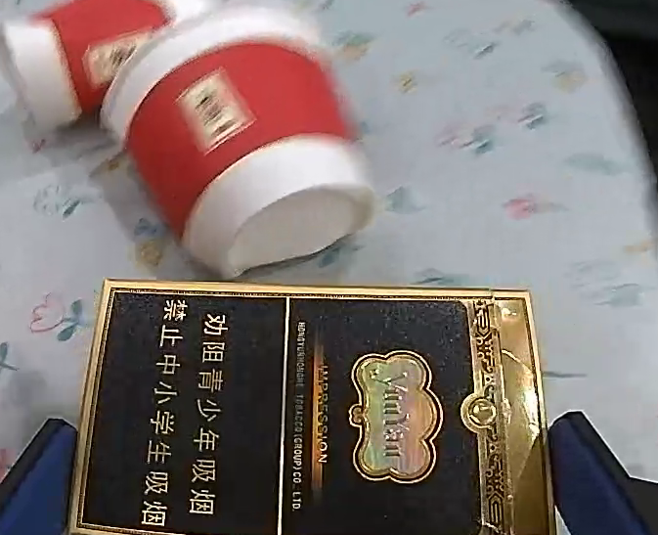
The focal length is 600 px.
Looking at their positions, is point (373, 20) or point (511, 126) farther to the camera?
point (373, 20)

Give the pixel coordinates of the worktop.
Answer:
[509,74]

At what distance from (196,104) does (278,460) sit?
11.9 centimetres

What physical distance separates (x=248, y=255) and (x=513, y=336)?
90 millimetres

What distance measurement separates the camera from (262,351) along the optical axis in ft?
0.384

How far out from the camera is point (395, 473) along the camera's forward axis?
0.104 metres

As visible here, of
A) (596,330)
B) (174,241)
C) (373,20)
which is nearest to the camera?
(596,330)

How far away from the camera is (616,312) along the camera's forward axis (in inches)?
7.02

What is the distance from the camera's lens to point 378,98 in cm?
24.1

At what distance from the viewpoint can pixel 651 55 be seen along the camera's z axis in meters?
0.965

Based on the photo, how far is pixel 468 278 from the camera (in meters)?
0.188

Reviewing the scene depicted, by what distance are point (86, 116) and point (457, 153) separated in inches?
6.12

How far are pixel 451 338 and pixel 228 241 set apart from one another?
0.261ft

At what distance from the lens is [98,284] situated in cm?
19.1

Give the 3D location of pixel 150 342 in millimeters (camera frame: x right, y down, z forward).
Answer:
(-36, 15, 118)

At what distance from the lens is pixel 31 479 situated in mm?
87

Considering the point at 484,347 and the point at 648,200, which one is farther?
the point at 648,200

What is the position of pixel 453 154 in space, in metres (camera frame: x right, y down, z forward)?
(0.047, -0.042, 0.221)
